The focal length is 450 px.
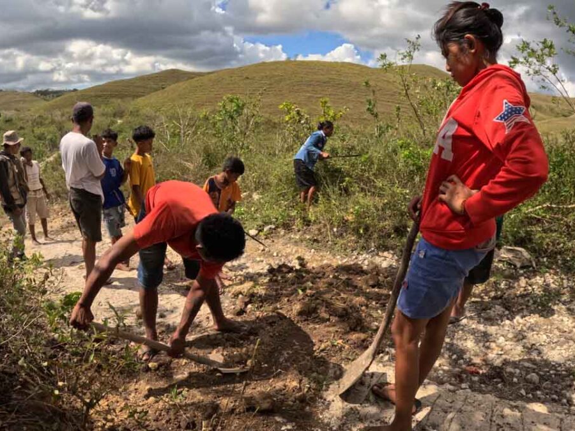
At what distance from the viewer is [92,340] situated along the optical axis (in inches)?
82.3

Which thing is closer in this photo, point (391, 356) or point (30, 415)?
point (30, 415)

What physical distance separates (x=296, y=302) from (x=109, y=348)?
1.48 meters

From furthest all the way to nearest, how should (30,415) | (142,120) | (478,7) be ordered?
(142,120) > (30,415) > (478,7)

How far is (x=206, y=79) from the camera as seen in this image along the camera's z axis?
37.6 m

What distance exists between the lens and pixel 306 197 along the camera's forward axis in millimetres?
6003

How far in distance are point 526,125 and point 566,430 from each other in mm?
1775

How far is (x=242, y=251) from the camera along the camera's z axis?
2.33 metres

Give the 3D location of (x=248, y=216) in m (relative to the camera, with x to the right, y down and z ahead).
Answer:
(-0.53, 0.01, 6.09)

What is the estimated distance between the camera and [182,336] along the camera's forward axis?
8.93 ft

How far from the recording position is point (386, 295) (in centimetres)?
381

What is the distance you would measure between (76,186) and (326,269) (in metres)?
2.36

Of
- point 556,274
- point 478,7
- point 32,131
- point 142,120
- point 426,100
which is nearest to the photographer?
point 478,7

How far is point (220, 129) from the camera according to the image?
9.35 metres

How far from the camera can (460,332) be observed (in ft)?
10.9

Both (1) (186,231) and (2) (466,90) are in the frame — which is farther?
(1) (186,231)

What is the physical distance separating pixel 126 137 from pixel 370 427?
13826 mm

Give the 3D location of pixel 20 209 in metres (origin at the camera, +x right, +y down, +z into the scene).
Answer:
(-2.87, -0.07, 4.84)

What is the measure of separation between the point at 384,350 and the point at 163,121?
1000 cm

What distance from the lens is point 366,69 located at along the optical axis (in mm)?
38266

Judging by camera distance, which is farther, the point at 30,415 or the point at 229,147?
the point at 229,147

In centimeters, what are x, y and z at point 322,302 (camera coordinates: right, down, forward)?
(28, 70, 363)

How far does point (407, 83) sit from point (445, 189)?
4.92 metres
